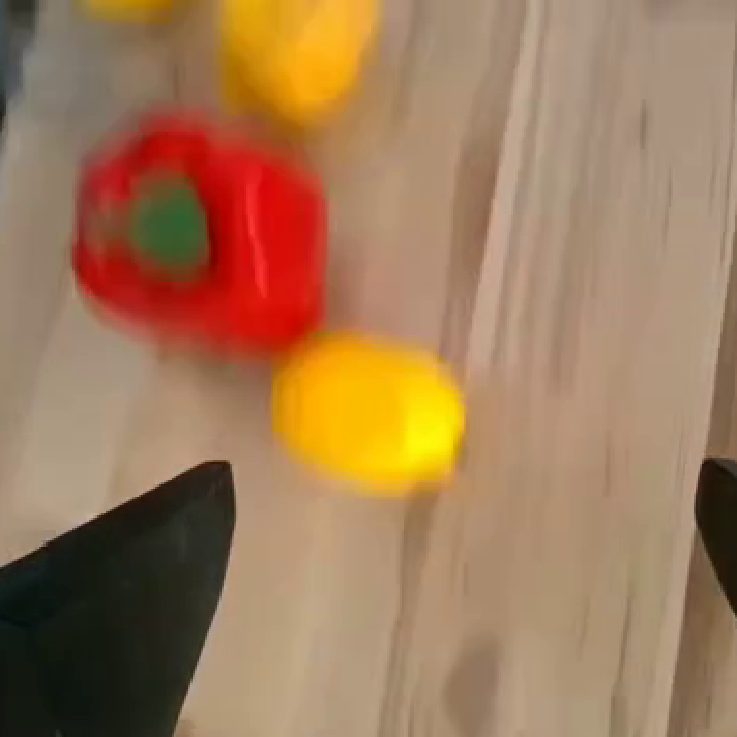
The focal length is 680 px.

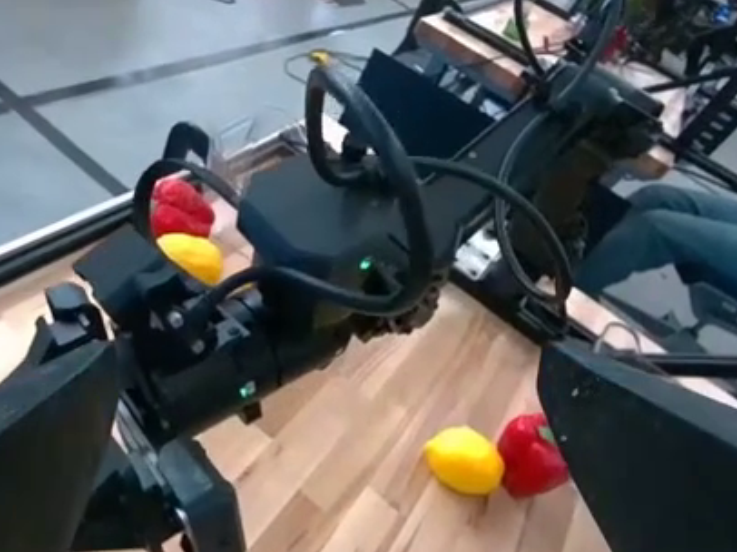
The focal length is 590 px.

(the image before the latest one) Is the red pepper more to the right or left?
left

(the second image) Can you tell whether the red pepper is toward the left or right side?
right

